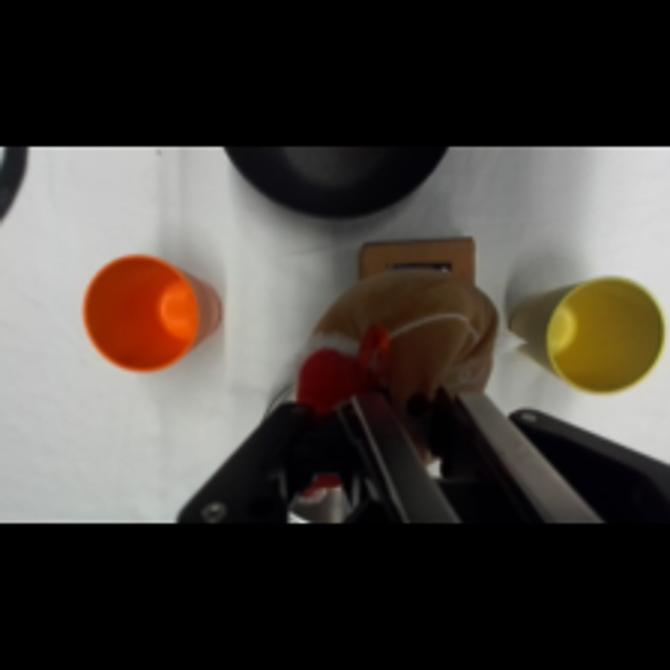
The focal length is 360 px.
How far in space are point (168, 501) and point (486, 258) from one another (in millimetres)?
370

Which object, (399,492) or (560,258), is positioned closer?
(399,492)

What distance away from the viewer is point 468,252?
281mm

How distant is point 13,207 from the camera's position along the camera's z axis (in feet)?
1.041

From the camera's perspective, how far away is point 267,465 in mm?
90

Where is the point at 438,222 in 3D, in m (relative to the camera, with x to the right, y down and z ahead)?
(0.089, -0.102, 0.315)

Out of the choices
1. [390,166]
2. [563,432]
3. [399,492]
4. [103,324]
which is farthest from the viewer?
[390,166]

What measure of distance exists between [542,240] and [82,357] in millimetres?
426

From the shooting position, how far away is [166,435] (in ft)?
1.110

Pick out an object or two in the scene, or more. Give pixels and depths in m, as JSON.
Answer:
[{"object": "black bowl", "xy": [336, 177], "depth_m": 0.308}, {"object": "white tabletop", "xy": [270, 255], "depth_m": 0.319}, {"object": "potato", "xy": [411, 336], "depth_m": 0.134}, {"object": "brown block", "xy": [420, 261], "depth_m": 0.283}]

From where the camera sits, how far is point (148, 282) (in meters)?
0.292

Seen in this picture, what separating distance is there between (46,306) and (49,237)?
0.061 metres

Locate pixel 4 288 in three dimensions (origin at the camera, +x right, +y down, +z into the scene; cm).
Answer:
(-29.8, -4.6, 32.5)

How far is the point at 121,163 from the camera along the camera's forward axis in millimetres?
312

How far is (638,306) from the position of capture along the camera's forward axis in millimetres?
256

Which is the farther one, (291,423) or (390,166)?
(390,166)

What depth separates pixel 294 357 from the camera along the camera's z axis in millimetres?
329

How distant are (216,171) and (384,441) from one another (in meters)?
0.302
